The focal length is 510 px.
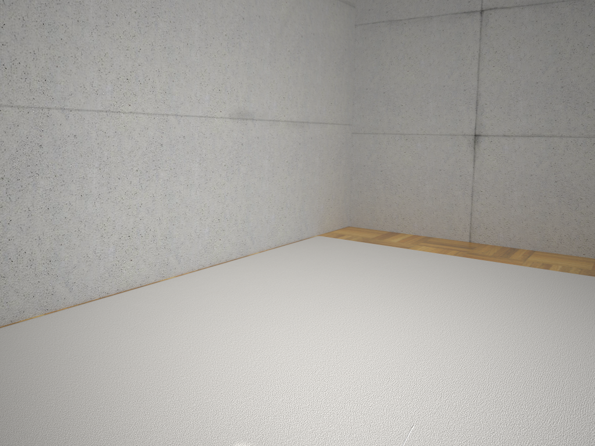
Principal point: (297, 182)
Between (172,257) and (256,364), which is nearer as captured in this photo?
(256,364)

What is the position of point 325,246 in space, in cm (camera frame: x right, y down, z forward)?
(26, 62, 492)

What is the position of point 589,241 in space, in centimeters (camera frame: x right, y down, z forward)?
(265, 54, 466)

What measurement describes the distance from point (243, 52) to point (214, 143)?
830mm

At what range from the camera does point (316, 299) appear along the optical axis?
3338 mm

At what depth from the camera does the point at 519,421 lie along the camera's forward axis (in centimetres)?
195

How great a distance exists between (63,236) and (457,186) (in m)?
3.79

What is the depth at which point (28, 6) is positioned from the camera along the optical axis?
2.78 m

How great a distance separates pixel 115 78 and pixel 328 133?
2680mm

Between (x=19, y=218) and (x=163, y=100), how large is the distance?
125 centimetres

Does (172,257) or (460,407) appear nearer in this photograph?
(460,407)

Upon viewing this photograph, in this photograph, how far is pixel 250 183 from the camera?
447 centimetres

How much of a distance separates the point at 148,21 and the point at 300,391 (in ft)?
8.41

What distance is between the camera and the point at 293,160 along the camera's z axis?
4.98 metres

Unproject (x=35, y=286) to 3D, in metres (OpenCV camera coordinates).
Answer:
(-1.49, 0.60, 2.92)

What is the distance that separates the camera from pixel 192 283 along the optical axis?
11.9 feet

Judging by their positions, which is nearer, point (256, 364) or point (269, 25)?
point (256, 364)

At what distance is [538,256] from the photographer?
4.66 metres

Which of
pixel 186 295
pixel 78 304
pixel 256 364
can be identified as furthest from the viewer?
pixel 186 295

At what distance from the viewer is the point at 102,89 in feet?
10.5

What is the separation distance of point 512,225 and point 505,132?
90 cm

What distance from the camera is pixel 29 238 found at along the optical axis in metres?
2.87

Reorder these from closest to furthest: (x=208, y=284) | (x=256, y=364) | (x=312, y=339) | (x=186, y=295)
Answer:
(x=256, y=364), (x=312, y=339), (x=186, y=295), (x=208, y=284)
